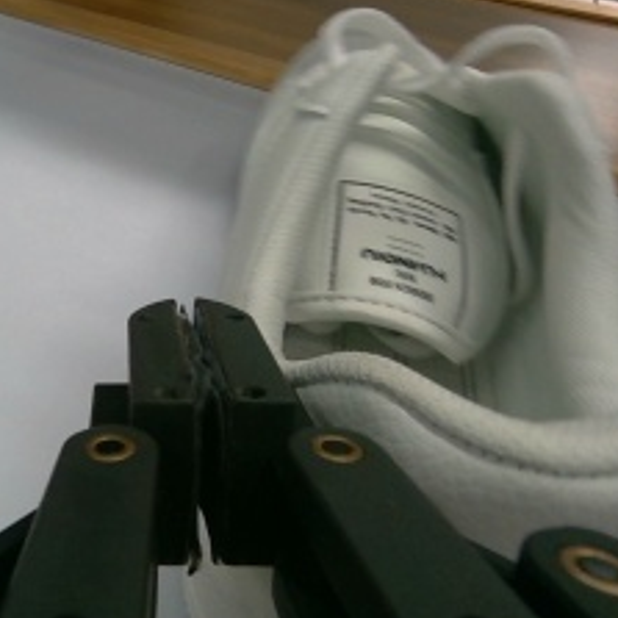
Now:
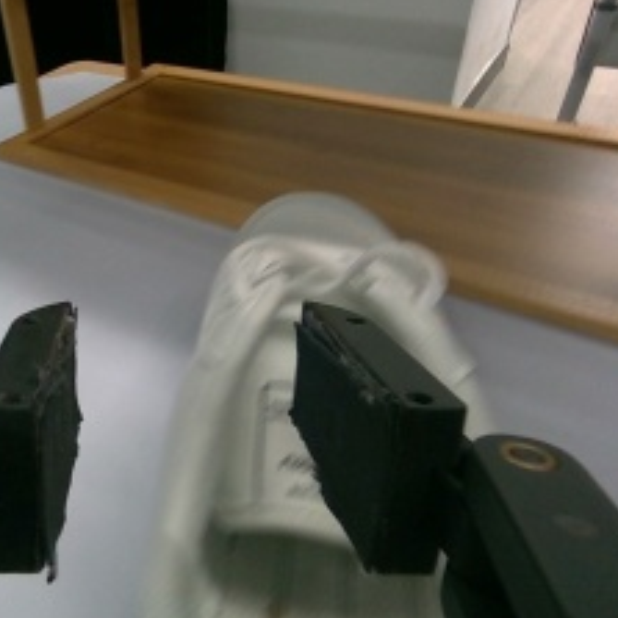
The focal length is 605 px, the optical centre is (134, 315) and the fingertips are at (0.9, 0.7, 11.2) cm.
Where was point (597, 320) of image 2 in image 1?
out of view
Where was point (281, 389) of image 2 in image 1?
[360, 185]
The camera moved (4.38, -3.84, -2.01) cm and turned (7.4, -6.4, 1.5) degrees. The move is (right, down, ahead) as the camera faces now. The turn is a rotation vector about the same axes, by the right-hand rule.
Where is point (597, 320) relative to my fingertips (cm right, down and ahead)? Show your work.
In image 1: out of view, so can't triangulate
Depth ~ 28.0 cm
Right of the camera ~ 21.7 cm
Down from the camera ~ 0.2 cm
From the fingertips = (right, down, depth) - fingertips = (21.7, 0.2, 28.0) - (0.9, 0.7, 11.2) = (20.8, -0.5, 16.8) cm
Between the fingers? no
